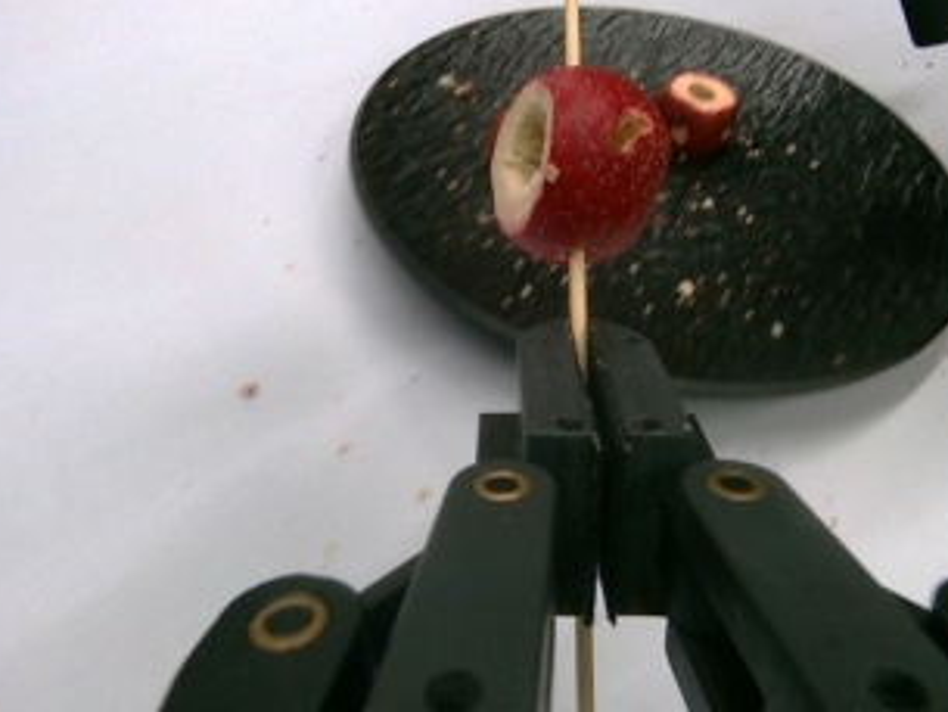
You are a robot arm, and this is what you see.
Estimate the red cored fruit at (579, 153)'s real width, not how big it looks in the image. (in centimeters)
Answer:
2.4 cm
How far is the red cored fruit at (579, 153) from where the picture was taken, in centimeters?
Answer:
8.4 cm
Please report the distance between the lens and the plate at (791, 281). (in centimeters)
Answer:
21.2 cm
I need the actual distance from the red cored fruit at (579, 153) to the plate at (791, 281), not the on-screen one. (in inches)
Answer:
5.9 in
